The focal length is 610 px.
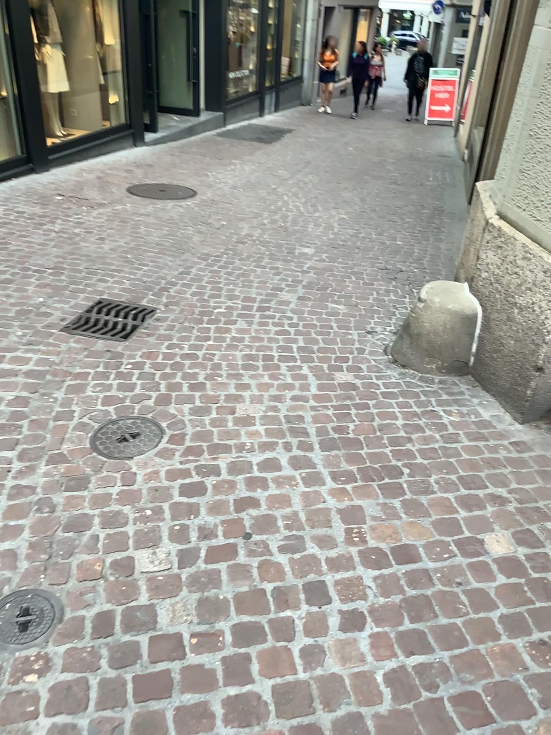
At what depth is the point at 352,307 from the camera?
3871mm

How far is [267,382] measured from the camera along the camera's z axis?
2.96m

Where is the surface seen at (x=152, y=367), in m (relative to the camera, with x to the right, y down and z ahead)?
(-0.62, 0.04, 3.07)

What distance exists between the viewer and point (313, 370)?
308 centimetres

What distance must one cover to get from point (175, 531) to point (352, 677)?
2.45 feet

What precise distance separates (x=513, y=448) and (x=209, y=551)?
4.36 feet

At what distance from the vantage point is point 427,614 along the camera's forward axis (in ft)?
5.80

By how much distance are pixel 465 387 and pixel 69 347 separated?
80.3 inches

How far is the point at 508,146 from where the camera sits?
275 cm

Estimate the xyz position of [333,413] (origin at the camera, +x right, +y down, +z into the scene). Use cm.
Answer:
(26, 24, 272)

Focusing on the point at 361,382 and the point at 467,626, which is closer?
the point at 467,626

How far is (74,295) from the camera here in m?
3.84

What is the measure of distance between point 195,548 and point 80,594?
37 centimetres

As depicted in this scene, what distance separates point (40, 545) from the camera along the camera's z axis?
1961 millimetres

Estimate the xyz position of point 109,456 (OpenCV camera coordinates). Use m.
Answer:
(-0.65, 0.38, 2.40)

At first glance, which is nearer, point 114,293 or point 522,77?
point 522,77

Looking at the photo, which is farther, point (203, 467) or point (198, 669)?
point (203, 467)

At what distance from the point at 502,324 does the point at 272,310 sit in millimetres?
1459

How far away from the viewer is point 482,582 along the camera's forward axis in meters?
1.87

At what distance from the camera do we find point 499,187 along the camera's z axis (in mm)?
2799

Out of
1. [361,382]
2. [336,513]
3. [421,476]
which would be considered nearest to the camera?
[336,513]

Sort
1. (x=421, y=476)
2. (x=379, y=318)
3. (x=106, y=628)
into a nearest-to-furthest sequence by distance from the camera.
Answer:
(x=106, y=628) → (x=421, y=476) → (x=379, y=318)

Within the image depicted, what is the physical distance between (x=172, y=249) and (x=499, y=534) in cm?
336
